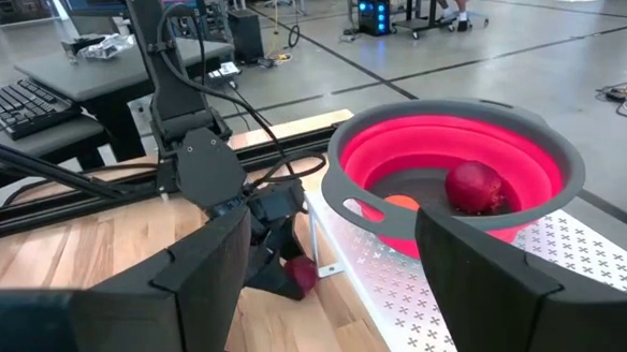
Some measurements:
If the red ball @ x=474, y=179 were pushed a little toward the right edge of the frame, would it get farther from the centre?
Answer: yes
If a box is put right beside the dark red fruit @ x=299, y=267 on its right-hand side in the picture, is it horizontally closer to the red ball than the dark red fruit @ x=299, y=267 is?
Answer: yes
